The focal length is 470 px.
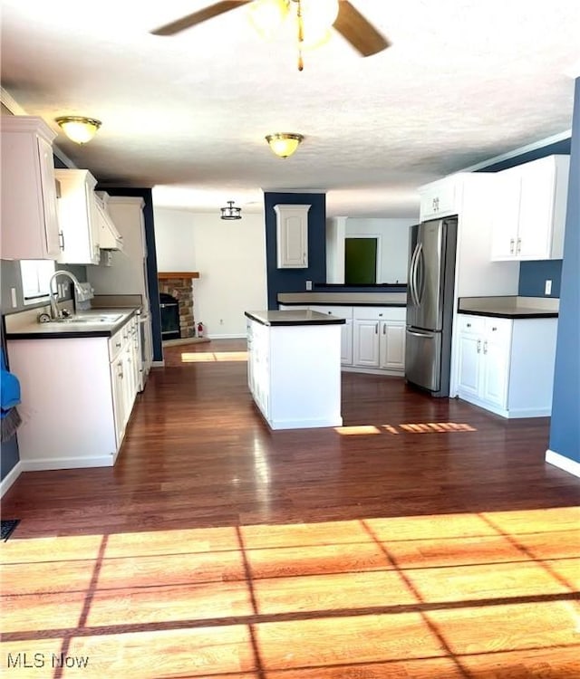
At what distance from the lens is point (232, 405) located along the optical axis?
4418mm

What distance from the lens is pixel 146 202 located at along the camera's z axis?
6074 millimetres

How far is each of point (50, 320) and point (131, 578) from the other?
224 cm

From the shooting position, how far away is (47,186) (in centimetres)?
276

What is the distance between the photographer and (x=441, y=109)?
128 inches

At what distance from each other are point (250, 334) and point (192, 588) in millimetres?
2840

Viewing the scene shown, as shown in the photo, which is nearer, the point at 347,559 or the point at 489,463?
the point at 347,559

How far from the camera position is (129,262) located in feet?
18.5

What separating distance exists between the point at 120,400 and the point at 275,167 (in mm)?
3027

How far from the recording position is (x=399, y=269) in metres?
10.2

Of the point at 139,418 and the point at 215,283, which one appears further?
the point at 215,283

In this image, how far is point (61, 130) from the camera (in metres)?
3.62

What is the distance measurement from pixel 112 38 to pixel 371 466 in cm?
274

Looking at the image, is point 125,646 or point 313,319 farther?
point 313,319

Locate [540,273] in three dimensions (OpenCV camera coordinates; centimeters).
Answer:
(231, -60, 428)

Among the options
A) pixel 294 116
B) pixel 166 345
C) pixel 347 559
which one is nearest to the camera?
pixel 347 559

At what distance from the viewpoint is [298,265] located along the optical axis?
6.46 m

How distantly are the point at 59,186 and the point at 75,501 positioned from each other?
2.47 meters

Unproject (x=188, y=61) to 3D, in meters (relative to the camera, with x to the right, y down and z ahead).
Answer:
(-0.53, -1.46, 2.44)

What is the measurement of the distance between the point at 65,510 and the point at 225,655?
1371mm

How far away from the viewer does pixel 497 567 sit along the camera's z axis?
1.95 meters

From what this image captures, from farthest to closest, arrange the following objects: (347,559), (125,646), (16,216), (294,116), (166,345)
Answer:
(166,345), (294,116), (16,216), (347,559), (125,646)

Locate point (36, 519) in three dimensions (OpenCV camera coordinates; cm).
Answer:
(-130, 92, 238)
